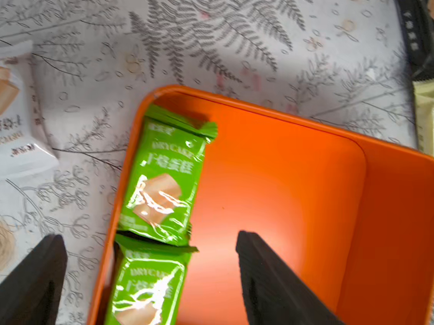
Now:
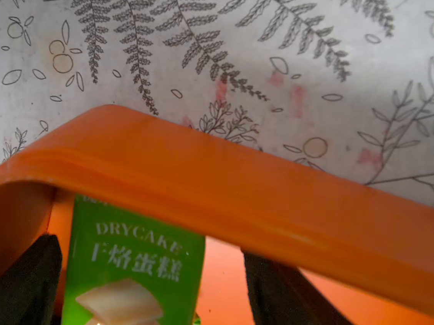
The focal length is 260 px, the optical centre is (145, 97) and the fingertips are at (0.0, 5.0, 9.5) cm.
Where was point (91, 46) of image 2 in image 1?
[150, 57]
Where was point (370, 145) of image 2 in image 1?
[291, 102]
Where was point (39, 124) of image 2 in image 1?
[118, 103]
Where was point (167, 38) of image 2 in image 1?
[191, 53]
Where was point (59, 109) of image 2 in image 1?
[130, 94]
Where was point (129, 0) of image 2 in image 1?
[171, 34]
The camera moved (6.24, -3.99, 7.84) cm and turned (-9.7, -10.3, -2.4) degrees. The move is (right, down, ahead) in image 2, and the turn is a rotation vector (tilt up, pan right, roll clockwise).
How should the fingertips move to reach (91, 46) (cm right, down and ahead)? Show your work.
In image 1: (150, 57)
Lens distortion: small
With the camera's turn undone = (150, 57) rotated by (9.7, 10.3, 2.4) degrees = (202, 10)
Shift in x = 202 - 91 = 111 px
Pixels from centre = 202 - 145 = 57 px
Depth = (focal length * move right - pixels from centre * move ahead) / shift = (260 * 6.24 - 57 * 7.84) / 111 = (1622.4 - 446.88) / 111 = 1175.52 / 111 = 10.6 cm
Right of the camera = (x - centre x) * depth / focal length = (91 - 145) * 10.6 / 260 = -2.2 cm
Down from the camera = (y - centre y) * depth / focal length = (46 - 97) * 10.6 / 260 = -2.1 cm
From the fingertips = (right, down, depth) - fingertips = (-2.2, -2.1, 10.6) - (0.0, 5.0, 9.5) = (-2.2, -7.1, 1.1) cm
Would the fingertips close on that exact spot? no
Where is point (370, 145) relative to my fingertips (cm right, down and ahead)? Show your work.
In image 1: (291, 102)
Lens distortion: small
With the camera's turn undone = (291, 102) rotated by (9.7, 10.3, 2.4) degrees = (363, 63)
Shift in y = 63 - 145 = -82 px
Pixels from centre = 63 - 97 = -34 px
Depth = (focal length * move down - pixels from centre * move ahead) / shift = (260 * (-3.99) - (-34) * 7.84) / (-82) = (-1037.4 - (-266.56)) / (-82) = -770.84 / (-82) = 9.4 cm
Right of the camera = (x - centre x) * depth / focal length = (370 - 145) * 9.4 / 260 = 8.1 cm
Down from the camera = (y - centre y) * depth / focal length = (145 - 97) * 9.4 / 260 = 1.7 cm
From the fingertips = (right, down, depth) - fingertips = (8.1, 1.7, 9.4) - (0.0, 5.0, 9.5) = (8.1, -3.3, -0.1) cm
Would the fingertips close on that exact spot? no
